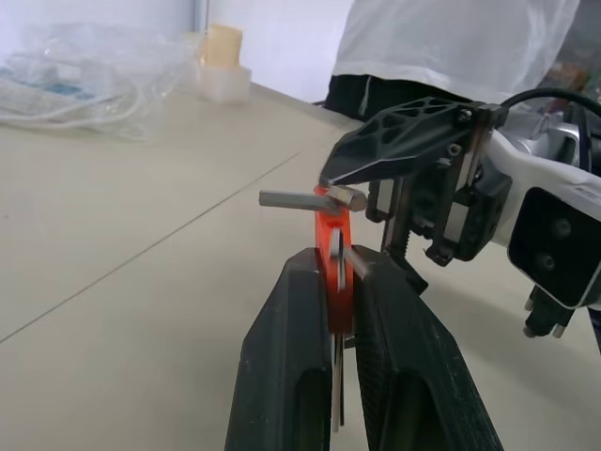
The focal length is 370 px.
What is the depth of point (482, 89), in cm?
65.5
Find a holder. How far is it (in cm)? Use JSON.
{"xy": [332, 263], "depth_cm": 8.3}
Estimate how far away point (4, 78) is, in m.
0.457
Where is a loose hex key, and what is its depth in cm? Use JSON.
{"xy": [310, 198], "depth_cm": 9.7}
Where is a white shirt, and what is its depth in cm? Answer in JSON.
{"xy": [450, 47], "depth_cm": 64.1}
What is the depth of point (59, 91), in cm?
46.6
